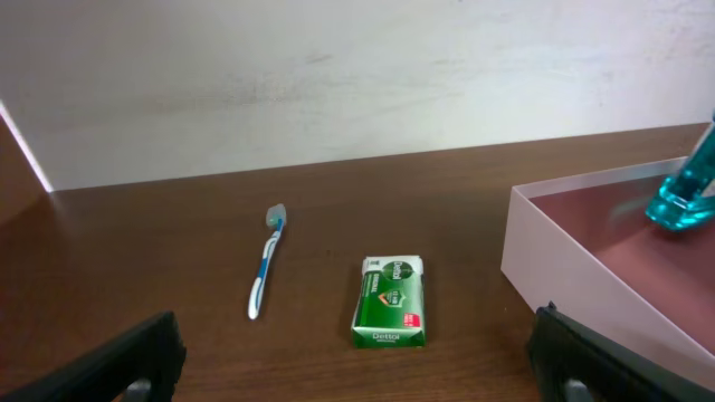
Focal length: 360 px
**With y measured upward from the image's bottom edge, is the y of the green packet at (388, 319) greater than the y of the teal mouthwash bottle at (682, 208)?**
No

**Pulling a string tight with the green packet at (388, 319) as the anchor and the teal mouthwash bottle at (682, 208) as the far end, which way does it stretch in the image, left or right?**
Right

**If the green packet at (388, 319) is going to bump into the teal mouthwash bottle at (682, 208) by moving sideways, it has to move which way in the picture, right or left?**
Right

